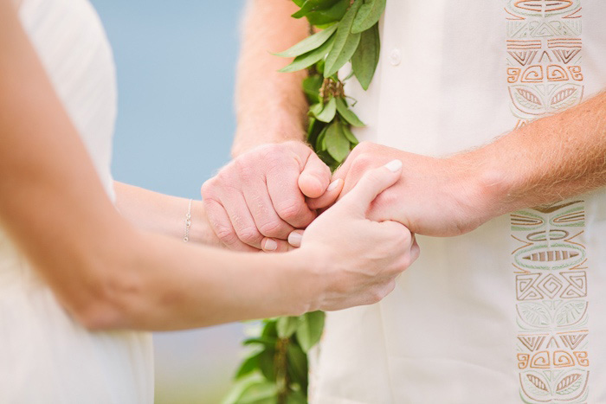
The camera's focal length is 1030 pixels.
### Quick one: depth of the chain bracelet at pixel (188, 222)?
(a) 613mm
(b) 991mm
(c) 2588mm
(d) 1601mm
(b) 991mm

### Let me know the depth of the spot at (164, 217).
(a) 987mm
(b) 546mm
(a) 987mm

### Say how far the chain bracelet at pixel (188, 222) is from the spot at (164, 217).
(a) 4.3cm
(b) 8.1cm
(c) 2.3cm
(c) 2.3cm

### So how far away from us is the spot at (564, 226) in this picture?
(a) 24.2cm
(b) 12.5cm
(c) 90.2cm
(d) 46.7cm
(c) 90.2cm

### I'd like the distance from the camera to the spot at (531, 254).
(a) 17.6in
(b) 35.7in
(b) 35.7in

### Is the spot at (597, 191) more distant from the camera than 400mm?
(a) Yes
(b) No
(a) Yes

